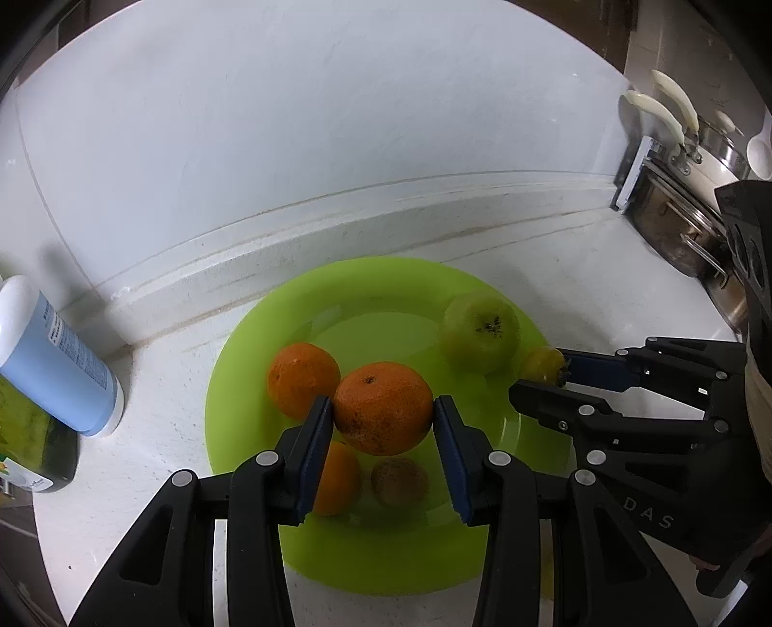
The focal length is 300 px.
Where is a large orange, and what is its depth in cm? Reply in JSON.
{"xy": [381, 403], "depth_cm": 10.7}
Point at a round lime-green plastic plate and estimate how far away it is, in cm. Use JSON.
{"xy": [368, 310], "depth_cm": 21.0}
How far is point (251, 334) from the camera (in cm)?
18.0
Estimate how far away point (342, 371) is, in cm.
18.4
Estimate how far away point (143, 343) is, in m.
0.193
